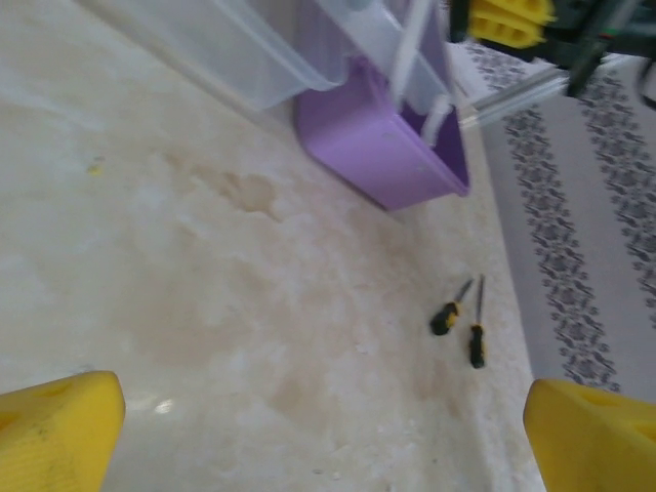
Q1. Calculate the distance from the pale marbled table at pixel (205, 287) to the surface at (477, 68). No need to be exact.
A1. about 30 inches

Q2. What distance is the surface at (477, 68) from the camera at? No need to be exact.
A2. about 30 inches

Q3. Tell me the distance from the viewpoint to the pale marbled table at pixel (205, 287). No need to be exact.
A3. about 8 inches

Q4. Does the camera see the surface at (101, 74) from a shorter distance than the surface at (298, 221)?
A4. yes

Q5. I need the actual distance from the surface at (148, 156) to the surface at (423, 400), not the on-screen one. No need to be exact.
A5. about 11 inches

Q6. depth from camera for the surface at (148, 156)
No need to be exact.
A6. about 7 inches

